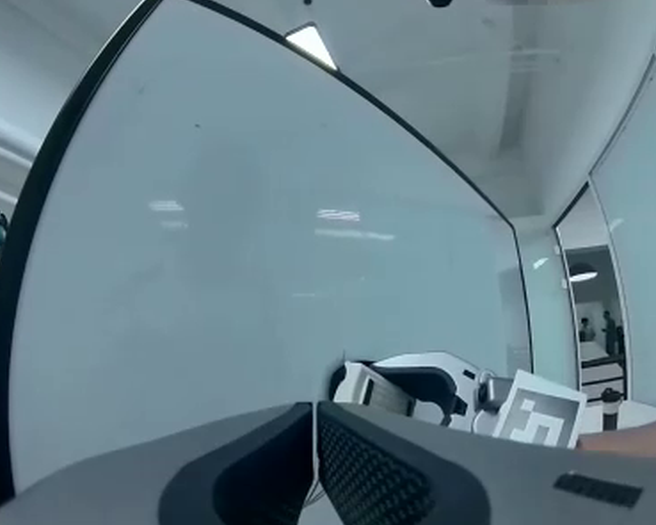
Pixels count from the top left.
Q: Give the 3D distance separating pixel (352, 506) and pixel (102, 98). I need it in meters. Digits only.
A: 0.324
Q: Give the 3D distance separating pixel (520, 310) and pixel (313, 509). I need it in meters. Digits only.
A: 0.853
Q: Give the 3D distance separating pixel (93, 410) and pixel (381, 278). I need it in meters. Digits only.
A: 0.320
